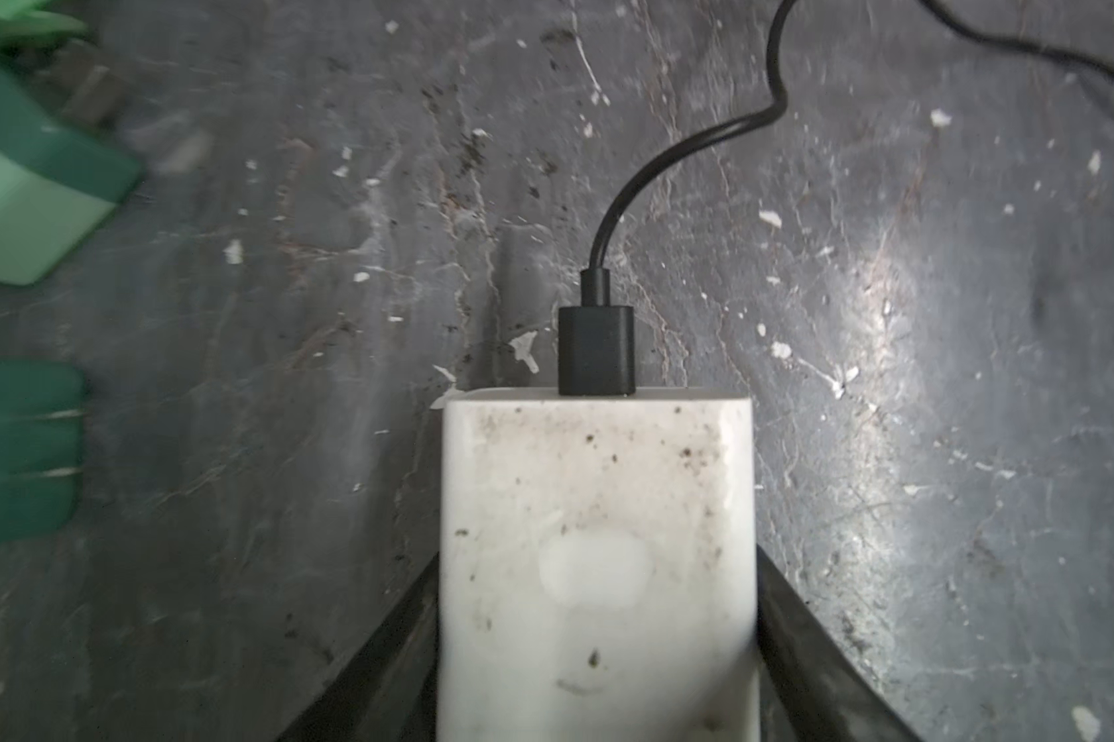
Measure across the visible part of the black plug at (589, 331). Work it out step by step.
True size: about 1.4 cm
Edge pixels: (558, 331), (633, 331)
Size in the image = 633 - 558 = 75 px
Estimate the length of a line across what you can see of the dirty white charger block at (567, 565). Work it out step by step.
True size: about 5.0 cm
Edge pixels: (441, 565), (755, 565)
Size in the image = 755 - 441 = 314 px
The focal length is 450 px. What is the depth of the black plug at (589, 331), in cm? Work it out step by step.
Distance = focal length * true size / size in the image = 450 * 1.4 / 75 = 8.4 cm
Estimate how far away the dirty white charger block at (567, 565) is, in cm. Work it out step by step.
Distance = focal length * true size / size in the image = 450 * 5.0 / 314 = 7.2 cm
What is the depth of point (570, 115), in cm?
13.7
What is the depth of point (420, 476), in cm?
12.1
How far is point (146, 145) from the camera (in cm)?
13.5
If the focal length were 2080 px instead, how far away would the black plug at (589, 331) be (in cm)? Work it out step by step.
Distance = focal length * true size / size in the image = 2080 * 1.4 / 75 = 38.8 cm
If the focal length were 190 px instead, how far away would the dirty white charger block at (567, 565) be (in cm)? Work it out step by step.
Distance = focal length * true size / size in the image = 190 * 5.0 / 314 = 3.0 cm
